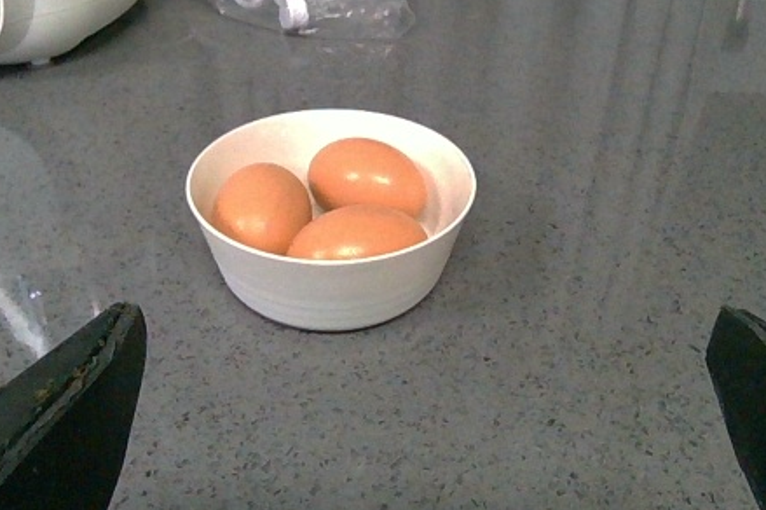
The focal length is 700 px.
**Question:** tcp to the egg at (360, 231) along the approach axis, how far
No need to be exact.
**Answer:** 14 cm

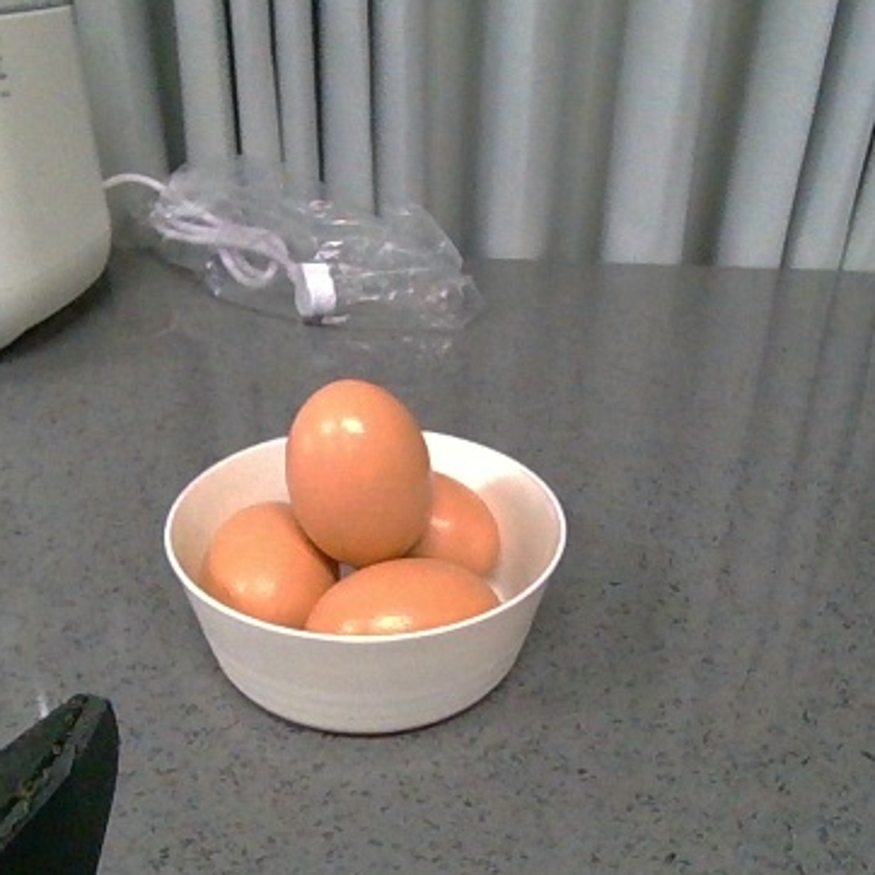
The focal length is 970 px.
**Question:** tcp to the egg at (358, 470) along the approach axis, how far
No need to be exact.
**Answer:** 16 cm

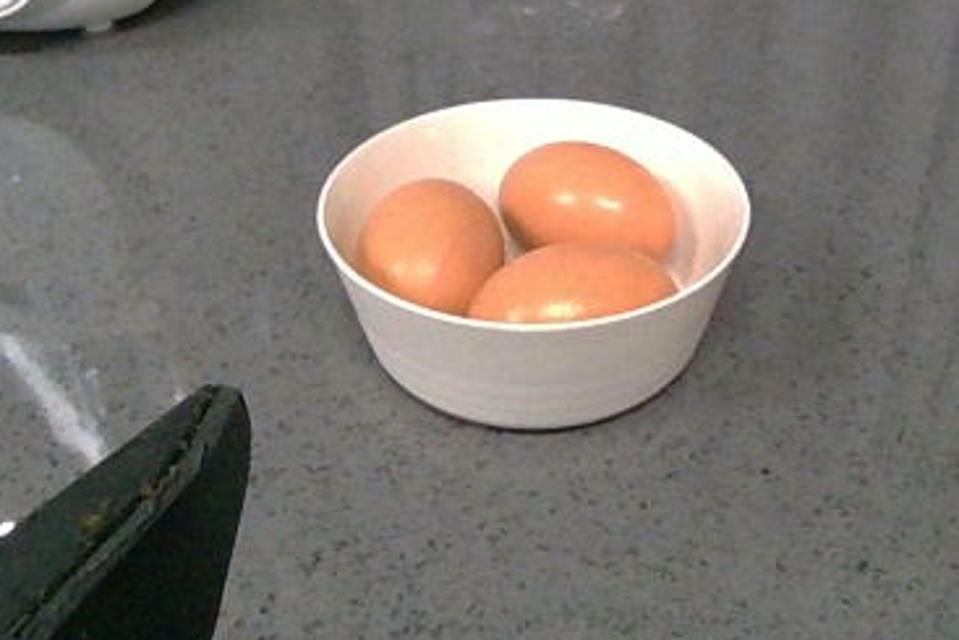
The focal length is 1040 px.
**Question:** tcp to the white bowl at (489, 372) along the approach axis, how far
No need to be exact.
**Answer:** 12 cm

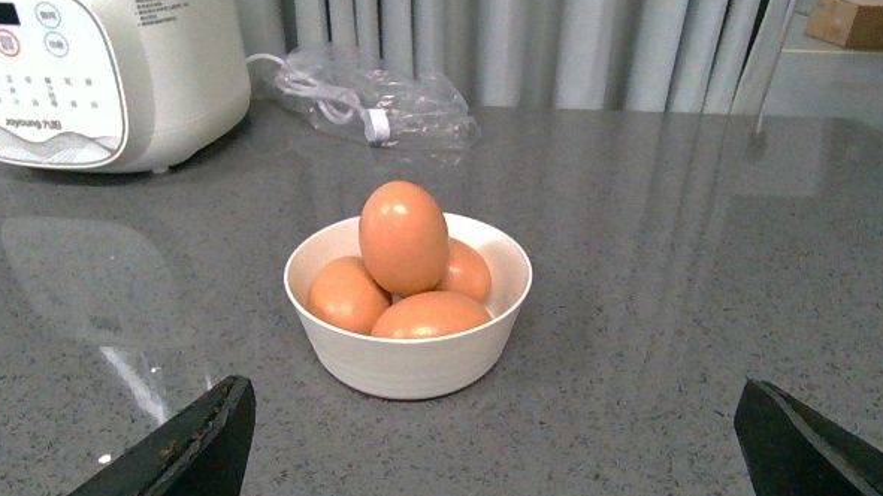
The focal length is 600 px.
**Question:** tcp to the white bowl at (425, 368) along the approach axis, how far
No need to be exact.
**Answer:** 12 cm

